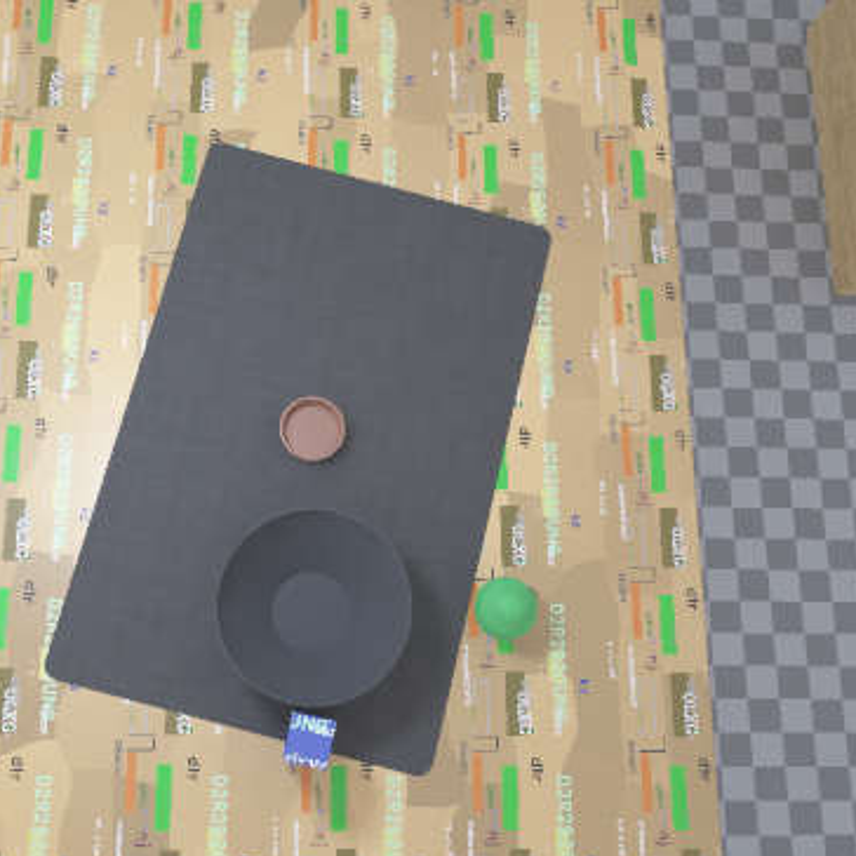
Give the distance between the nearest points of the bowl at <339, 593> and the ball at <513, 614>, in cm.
around 7 centimeters
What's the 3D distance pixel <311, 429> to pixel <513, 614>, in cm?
around 27 centimeters
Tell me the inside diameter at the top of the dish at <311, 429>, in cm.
around 6 centimeters
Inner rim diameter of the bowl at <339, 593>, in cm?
around 18 centimeters
